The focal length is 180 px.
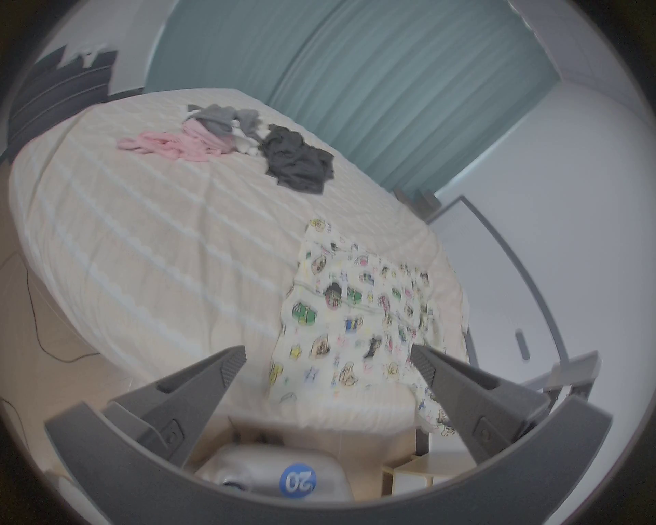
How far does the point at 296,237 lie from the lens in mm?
415

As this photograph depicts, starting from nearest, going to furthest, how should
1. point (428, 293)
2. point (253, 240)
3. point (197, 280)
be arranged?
point (197, 280), point (253, 240), point (428, 293)

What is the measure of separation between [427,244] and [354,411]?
85.9cm

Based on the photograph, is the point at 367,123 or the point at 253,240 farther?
the point at 367,123

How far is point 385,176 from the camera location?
1569 millimetres

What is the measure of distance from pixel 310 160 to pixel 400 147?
124.9cm

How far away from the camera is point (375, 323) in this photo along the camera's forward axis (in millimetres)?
401

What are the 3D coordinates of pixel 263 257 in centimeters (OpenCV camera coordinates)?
(-12.5, -1.1, 33.1)

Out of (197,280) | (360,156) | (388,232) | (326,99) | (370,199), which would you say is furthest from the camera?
(360,156)

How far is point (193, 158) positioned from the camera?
0.34 meters

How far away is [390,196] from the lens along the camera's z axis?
1278mm

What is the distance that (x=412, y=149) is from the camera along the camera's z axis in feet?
4.36

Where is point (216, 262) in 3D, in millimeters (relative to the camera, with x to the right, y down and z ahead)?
(-187, -1, 266)

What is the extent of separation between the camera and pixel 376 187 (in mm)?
1200

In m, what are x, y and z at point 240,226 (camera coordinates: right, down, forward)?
(-0.180, -0.076, 0.335)

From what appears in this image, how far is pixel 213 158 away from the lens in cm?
39.0

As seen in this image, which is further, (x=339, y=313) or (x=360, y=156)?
(x=360, y=156)

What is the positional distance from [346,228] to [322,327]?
36.7 centimetres

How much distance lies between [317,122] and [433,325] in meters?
1.65

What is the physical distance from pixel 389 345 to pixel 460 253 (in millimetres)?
1065

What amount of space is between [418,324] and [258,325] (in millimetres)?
480

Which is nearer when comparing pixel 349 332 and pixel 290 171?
pixel 349 332

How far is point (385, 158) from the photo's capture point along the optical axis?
142.5 cm
